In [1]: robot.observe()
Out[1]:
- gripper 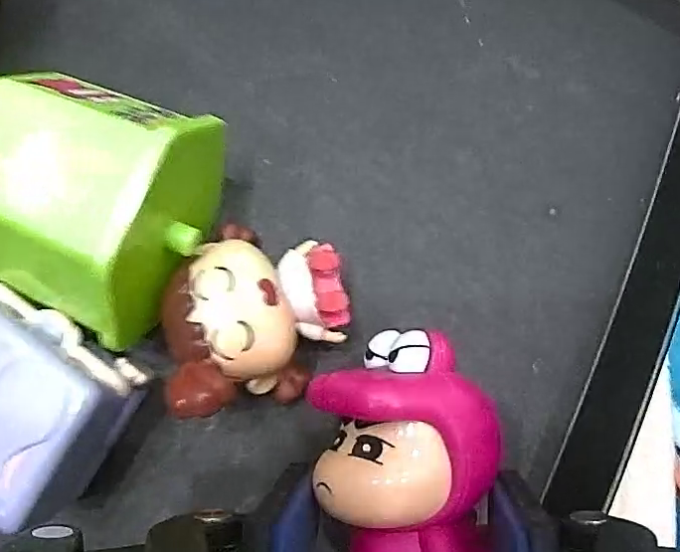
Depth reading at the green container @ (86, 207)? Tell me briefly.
Around 14.6 centimetres.
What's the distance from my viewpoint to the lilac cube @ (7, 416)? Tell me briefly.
That's 14.2 centimetres.
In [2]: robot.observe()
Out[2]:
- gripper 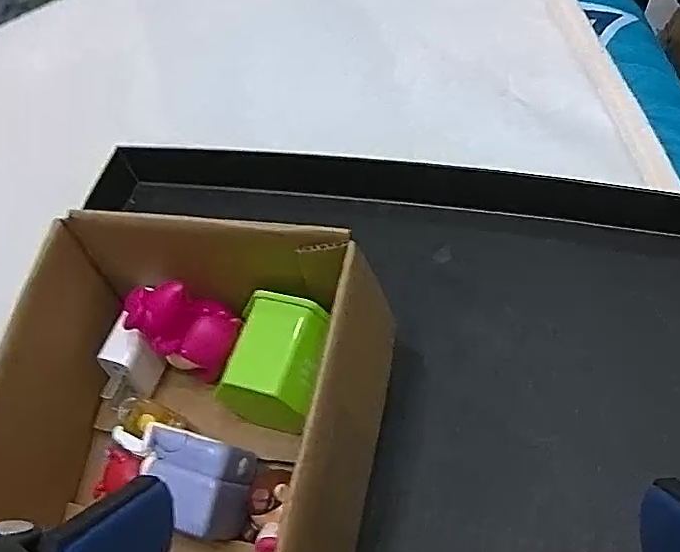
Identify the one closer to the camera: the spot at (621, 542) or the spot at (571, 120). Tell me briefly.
That's the spot at (621, 542).
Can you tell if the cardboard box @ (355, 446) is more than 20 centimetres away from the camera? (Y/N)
Y
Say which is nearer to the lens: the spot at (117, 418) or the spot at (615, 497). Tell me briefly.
The spot at (615, 497), I think.
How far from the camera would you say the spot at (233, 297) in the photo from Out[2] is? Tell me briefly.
It's roughly 37.7 centimetres from the lens.
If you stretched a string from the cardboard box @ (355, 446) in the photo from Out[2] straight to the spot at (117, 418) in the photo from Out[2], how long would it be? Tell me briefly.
They're about 14.9 centimetres apart.
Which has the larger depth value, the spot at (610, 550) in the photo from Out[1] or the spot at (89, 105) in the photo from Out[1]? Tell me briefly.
The spot at (89, 105) in the photo from Out[1] is farther.
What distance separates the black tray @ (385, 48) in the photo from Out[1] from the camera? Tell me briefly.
20.7 centimetres from the camera.
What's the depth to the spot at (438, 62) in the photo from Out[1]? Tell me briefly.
It's about 20.7 centimetres away.
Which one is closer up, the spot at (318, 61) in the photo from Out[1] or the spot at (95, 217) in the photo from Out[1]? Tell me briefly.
The spot at (95, 217) in the photo from Out[1] is nearer.
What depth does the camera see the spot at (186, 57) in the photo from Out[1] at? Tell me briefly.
The camera is 20.4 centimetres from the spot at (186, 57) in the photo from Out[1].
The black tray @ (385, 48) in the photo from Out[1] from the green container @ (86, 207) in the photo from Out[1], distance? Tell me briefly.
10.2 centimetres or so.
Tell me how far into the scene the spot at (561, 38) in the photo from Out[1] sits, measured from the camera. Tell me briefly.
Close to 21.0 centimetres.
